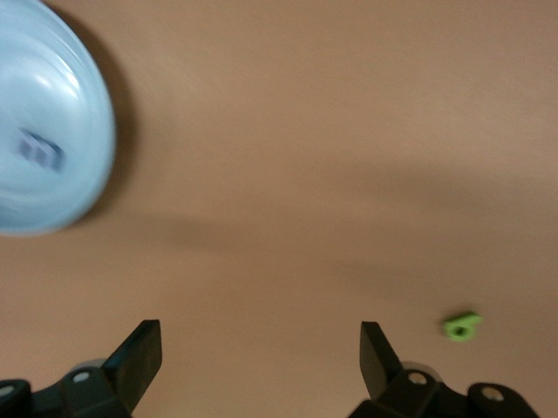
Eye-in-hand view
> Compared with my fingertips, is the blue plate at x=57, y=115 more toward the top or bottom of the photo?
The blue plate at x=57, y=115 is nearer the top of the photo than the fingertips.
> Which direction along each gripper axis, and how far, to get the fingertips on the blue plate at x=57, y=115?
The TCP reaches the blue plate after a tool-frame translation of 18.5 centimeters to the left, 13.5 centimeters up and 13.8 centimeters forward.
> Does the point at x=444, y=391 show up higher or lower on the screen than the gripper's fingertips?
In the image, the point at x=444, y=391 appears lower than the gripper's fingertips.
